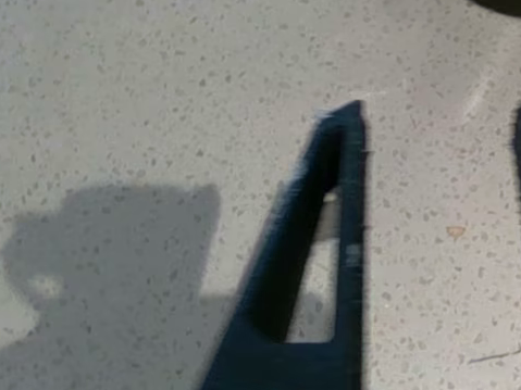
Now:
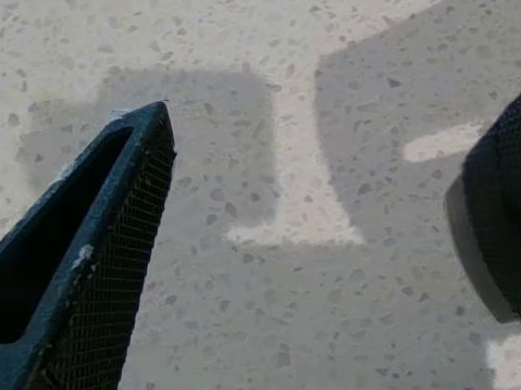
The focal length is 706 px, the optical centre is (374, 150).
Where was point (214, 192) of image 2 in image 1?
out of view
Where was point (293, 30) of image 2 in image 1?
out of view
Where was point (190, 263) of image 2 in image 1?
out of view
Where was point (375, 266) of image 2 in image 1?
out of view
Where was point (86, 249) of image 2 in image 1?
on the gripper
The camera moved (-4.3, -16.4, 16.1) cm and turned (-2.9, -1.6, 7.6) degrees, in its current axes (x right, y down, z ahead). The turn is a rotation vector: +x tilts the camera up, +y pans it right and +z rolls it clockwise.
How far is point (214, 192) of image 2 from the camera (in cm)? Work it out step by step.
In image 1: out of view, so can't triangulate
Depth ≈ 22.6 cm
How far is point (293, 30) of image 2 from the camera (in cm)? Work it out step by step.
In image 1: out of view, so can't triangulate
Depth ≈ 24.3 cm
